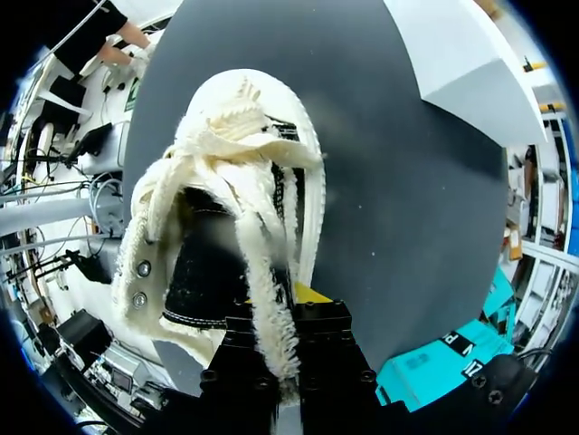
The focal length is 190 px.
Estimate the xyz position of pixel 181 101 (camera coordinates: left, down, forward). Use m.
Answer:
(0.116, -0.121, 0.156)

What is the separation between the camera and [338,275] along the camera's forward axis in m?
0.19

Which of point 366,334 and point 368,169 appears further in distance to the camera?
point 366,334

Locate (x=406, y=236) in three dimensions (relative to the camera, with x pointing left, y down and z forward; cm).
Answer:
(-13.4, 2.6, 18.8)

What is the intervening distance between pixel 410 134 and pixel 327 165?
113 mm

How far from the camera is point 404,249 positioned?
18.9 centimetres

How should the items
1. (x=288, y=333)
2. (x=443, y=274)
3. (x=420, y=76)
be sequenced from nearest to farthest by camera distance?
(x=288, y=333), (x=420, y=76), (x=443, y=274)

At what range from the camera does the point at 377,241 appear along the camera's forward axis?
18.5cm

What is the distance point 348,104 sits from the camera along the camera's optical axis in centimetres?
16.7

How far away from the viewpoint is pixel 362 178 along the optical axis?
0.18 m

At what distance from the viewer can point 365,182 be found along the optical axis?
0.18m

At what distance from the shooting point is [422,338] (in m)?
0.21

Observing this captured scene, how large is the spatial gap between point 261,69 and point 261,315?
0.701 ft

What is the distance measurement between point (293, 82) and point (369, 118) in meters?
0.09

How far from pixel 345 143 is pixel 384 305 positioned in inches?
7.63

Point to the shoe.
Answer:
[226,217]

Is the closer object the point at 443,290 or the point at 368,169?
the point at 368,169

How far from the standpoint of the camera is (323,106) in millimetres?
166
